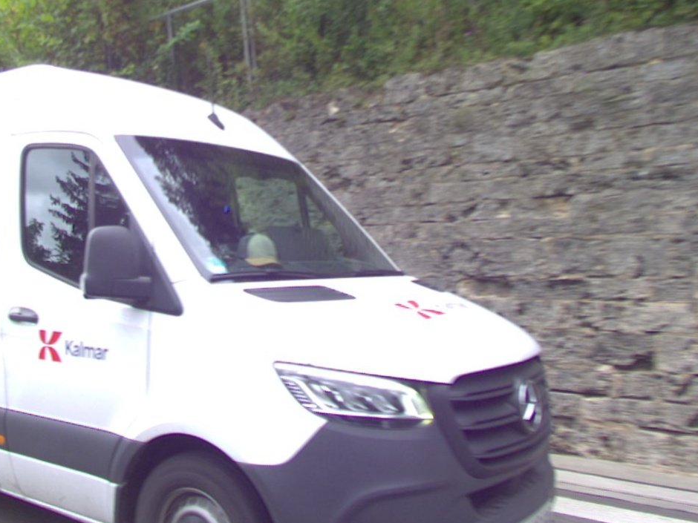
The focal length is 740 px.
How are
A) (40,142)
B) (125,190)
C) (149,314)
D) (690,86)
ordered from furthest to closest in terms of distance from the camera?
(690,86)
(125,190)
(40,142)
(149,314)

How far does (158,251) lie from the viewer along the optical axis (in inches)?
203

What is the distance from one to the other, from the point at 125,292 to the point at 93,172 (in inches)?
64.5

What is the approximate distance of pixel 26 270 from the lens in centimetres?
376

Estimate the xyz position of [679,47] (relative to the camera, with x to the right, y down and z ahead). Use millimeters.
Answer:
(2356, -1538, 5978)

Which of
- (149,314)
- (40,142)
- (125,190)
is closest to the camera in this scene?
(149,314)

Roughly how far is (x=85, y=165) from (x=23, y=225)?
1.51 metres

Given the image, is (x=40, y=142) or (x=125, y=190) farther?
(x=125, y=190)

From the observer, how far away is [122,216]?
555 cm

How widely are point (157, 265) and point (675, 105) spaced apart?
3940mm

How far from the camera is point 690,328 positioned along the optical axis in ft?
18.1

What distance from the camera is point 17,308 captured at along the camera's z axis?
3.57m

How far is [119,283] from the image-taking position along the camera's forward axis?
405 cm

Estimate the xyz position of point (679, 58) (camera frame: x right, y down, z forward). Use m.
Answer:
(2.36, -1.46, 5.98)

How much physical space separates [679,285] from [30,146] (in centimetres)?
457

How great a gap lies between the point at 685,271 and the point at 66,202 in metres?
4.61

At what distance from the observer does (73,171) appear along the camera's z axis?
4992 millimetres

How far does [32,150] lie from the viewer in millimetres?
4861

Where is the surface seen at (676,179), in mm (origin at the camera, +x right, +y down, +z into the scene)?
(2250, -566, 5770)

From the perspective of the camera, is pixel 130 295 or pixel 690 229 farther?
pixel 690 229

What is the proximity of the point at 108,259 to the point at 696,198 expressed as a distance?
409 centimetres

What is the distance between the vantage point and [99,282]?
157 inches
